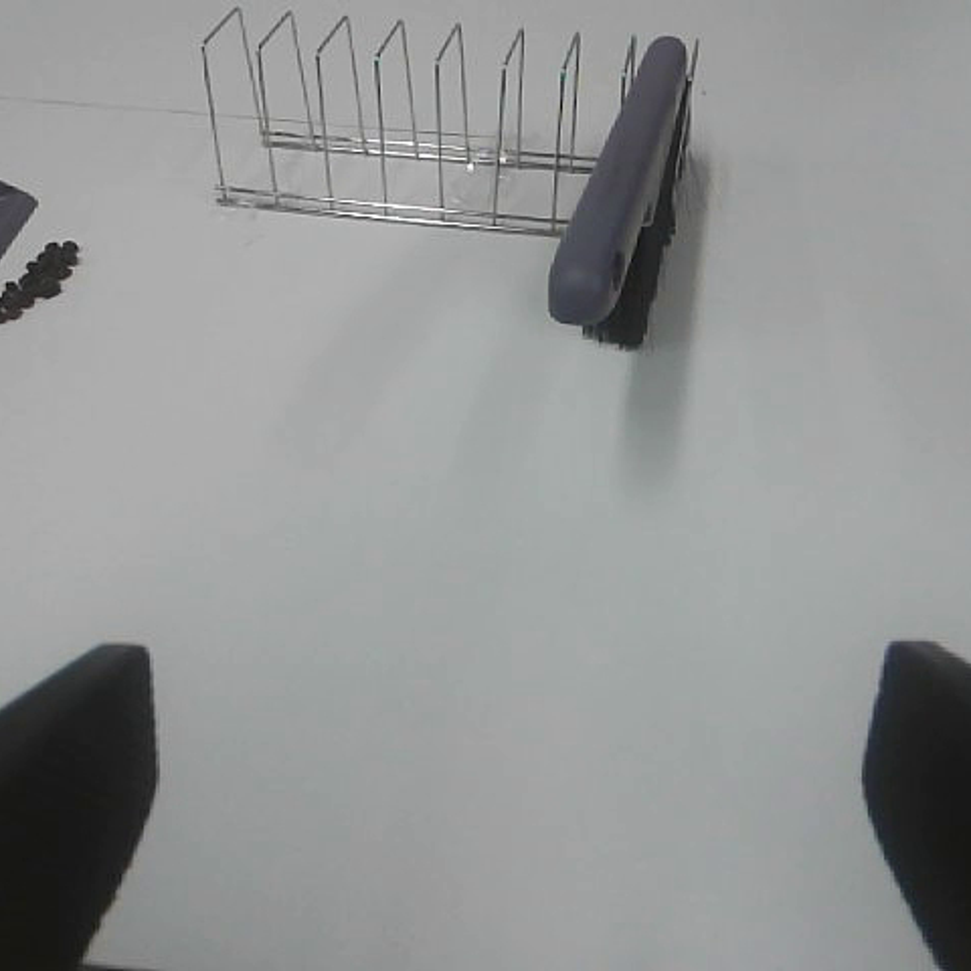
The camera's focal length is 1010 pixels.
Given the gripper's current pointing direction, how far ahead of the fingertips is the brush @ (622, 193), in millimeters? 359 mm
is it lined up with the brush @ (622, 193) within 40 mm or not
Write 1 for yes and 0 for no. 0
